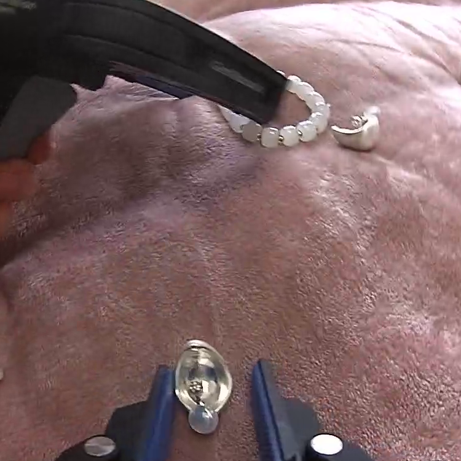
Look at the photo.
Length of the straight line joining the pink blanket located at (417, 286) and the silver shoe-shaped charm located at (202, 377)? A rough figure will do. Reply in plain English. It comes to 87 mm.
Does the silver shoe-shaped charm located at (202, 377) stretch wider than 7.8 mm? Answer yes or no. Yes
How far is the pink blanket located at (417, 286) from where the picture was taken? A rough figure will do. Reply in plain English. Around 129 mm.
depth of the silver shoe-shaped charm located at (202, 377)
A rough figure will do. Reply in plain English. Depth: 118 mm.
